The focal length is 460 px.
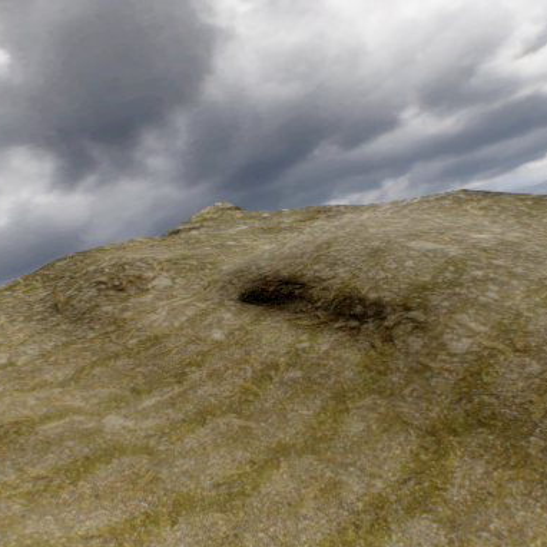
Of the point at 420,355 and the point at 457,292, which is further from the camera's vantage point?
the point at 457,292

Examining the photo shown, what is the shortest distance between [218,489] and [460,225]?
2197 centimetres

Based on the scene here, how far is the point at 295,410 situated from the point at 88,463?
6080mm

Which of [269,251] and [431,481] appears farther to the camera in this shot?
[269,251]

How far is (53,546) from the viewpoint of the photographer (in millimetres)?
8295

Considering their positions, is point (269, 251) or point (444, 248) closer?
point (444, 248)

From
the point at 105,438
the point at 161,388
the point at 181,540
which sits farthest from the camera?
the point at 161,388

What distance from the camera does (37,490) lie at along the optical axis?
1037 centimetres

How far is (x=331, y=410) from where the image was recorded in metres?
13.8

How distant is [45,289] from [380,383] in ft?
77.6

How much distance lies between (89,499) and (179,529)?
8.00 feet

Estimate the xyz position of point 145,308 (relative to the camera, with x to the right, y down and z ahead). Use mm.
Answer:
(-6703, 1844, 23226)

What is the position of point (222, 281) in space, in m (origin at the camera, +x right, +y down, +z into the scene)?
(-2.90, 0.47, 25.20)

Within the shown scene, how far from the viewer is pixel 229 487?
10.8 meters

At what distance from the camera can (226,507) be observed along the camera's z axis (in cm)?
1013

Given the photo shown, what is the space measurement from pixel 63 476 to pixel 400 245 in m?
16.3

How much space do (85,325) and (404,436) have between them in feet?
53.0

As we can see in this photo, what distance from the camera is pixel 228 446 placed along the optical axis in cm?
1257

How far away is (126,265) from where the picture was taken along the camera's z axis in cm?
2835

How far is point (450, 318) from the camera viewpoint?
16028 millimetres

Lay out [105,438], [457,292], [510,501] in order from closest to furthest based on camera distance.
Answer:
[510,501] → [105,438] → [457,292]

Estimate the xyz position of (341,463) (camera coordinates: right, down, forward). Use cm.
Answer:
(165, 476, 1162)

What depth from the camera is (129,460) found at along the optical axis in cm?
1175
